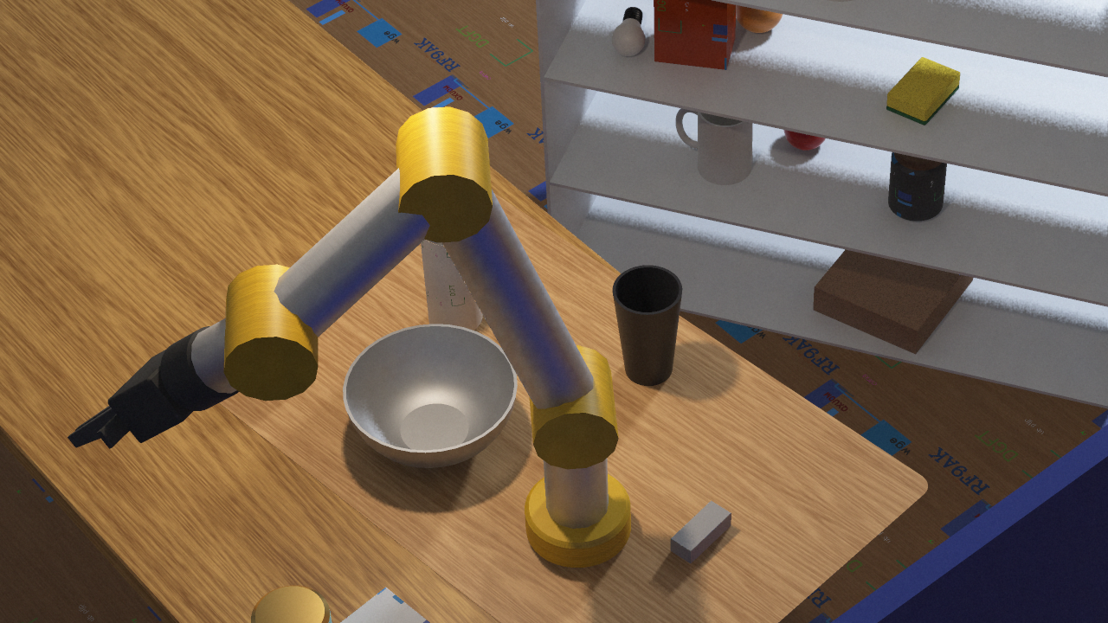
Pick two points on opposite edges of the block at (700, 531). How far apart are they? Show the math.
Physical span ≈ 6.2 cm
Endpoints: (677, 554), (724, 509)
Apparent span = √((724 - 677)² + (554 - 509)²) = 65 px
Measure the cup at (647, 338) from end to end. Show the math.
Physical span ≈ 11.8 cm
Endpoints: (647, 265), (647, 385)
Apparent span = 385 - 265 = 120 px
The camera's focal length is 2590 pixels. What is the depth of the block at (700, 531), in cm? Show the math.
Distance from the camera = focal length × physical span / apparent span = 2590 × 6.2 / 65 = 247.0 cm
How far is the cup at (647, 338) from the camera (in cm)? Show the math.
Distance from the camera = focal length × physical span / apparent span = 2590 × 11.8 / 120 = 254.7 cm
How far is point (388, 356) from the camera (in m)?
2.465
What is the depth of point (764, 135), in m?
3.645
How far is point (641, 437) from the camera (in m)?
2.438
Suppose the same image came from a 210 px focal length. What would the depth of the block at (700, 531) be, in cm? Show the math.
Distance from the camera = focal length × physical span / apparent span = 210 × 6.2 / 65 = 20.0 cm
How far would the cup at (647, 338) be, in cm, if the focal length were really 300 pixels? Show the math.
Distance from the camera = focal length × physical span / apparent span = 300 × 11.8 / 120 = 29.5 cm
